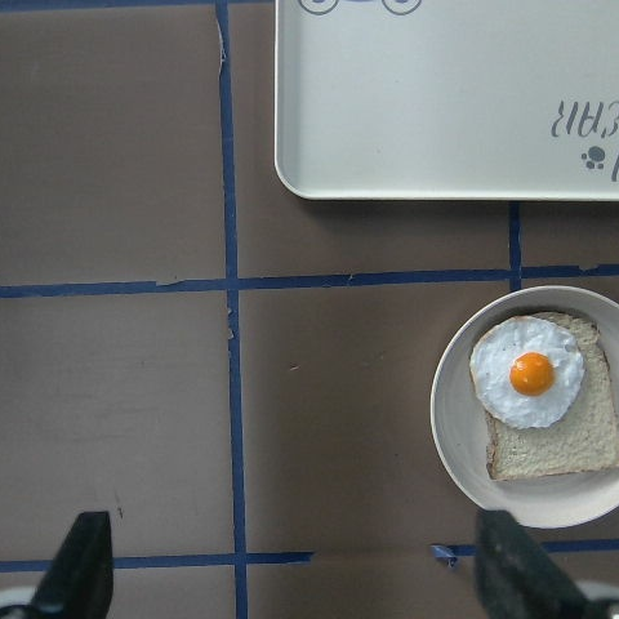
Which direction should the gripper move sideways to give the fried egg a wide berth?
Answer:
left
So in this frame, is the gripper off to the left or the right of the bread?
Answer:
left
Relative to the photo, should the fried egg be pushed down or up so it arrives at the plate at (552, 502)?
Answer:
down
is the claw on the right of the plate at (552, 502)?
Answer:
no
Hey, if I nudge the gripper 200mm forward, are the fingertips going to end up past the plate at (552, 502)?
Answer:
no
